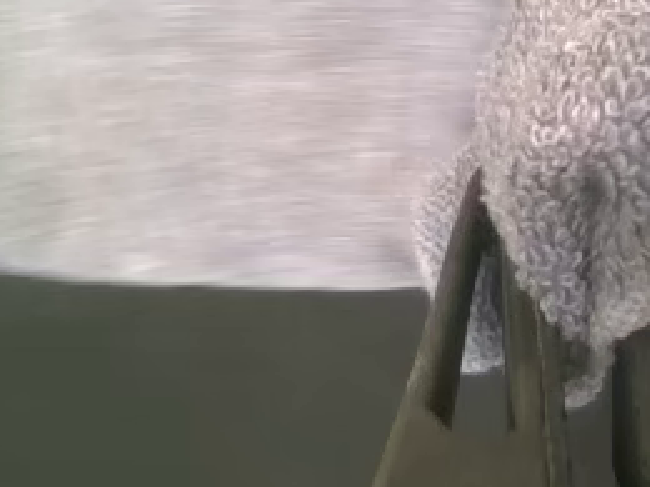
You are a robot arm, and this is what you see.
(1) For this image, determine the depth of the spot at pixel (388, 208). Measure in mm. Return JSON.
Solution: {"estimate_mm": 226}
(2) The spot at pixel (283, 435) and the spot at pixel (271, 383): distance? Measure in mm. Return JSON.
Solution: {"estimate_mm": 17}
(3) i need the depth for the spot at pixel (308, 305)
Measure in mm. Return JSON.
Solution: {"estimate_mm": 241}
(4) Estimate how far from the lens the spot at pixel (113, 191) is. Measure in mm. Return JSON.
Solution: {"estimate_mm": 235}
